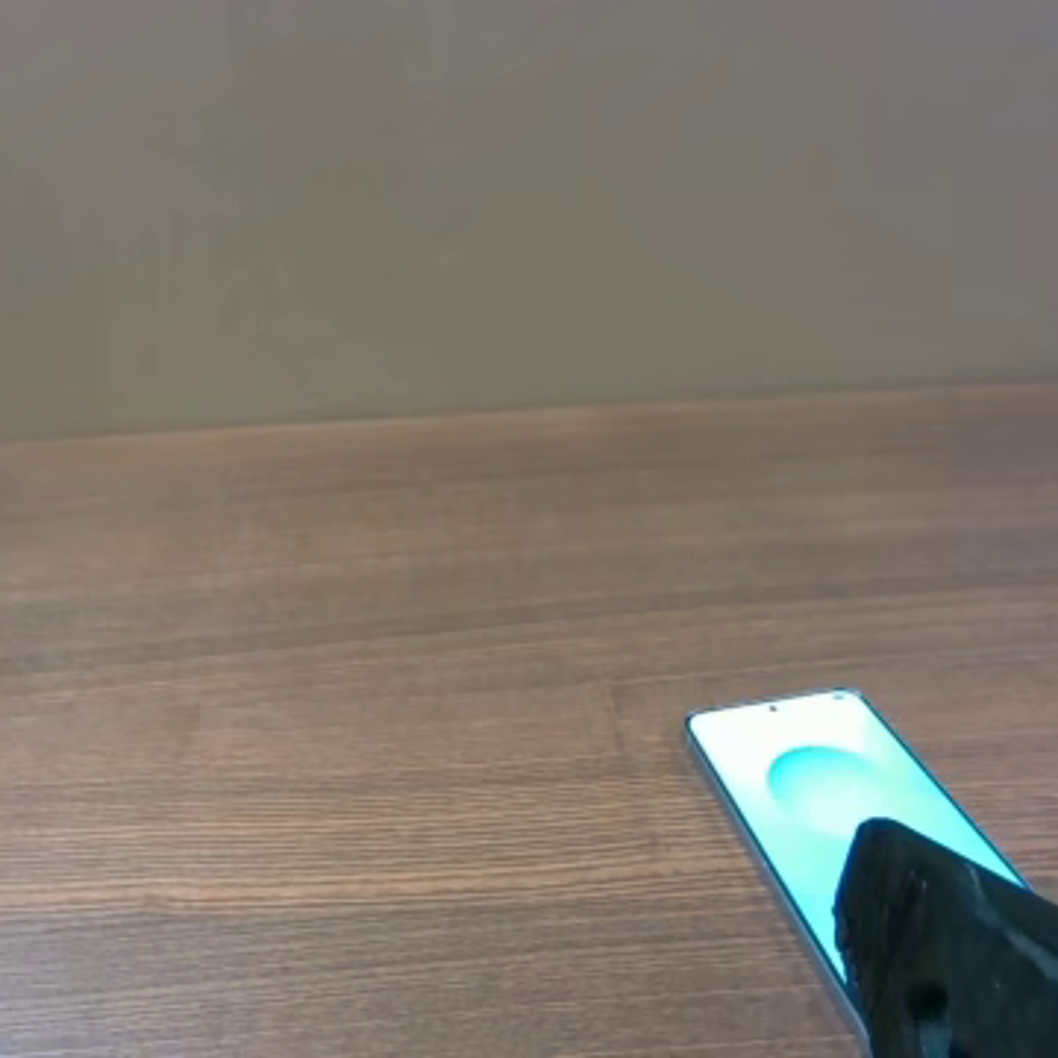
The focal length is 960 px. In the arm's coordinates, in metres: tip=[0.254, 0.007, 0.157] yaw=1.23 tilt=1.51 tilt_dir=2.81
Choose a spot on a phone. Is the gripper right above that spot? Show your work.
Phone: at (815, 809)
Spot straight below the gripper: below the image
Error right in the image ≈ 0.130 m
Error up in the image ≈ 0.158 m
Image right, in the arm's axes = (cos(yaw), sin(yaw)) = (cos(1.23), sin(1.23)) = (0.334, 0.942)
Image up, in the arm's axes = (-sin(yaw), cos(yaw)) = (-0.942, 0.334)
Move = error right × image right + error up × image up = 0.130 × (0.334, 0.942) + 0.158 × (-0.942, 0.334) = (-0.105, 0.175) m
New position = tip + move = (0.254, 0.007) + (-0.105, 0.175) = (0.149, 0.182) m
Length of the move = √((-0.105)² + 0.175²) = 0.204 m
Lined up (within 0.02 m)? 0.204 ≥ 0.02, so no
